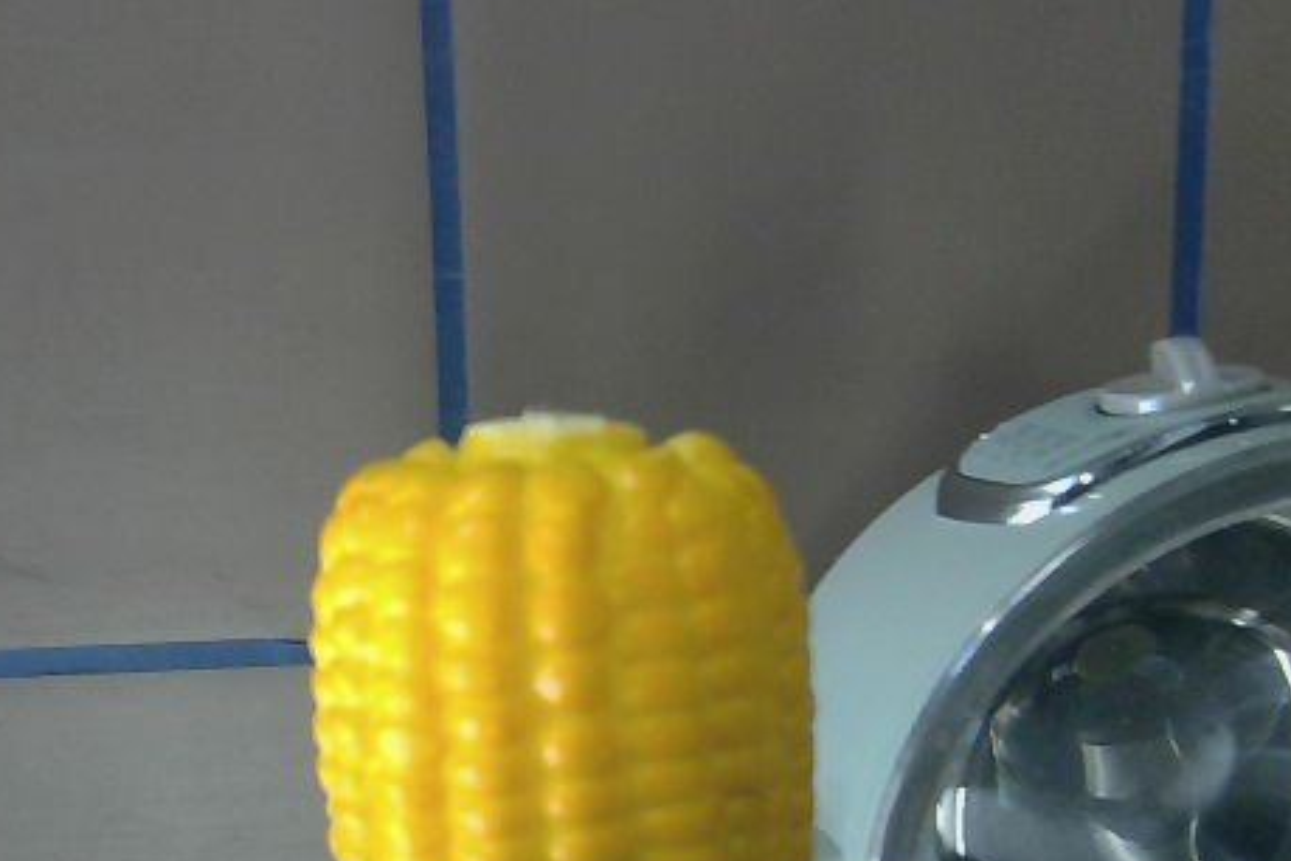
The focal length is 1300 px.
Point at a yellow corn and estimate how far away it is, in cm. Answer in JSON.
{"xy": [561, 631], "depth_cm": 11.4}
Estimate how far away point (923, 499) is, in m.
0.373
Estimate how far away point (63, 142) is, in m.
0.412
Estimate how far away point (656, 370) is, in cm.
42.4
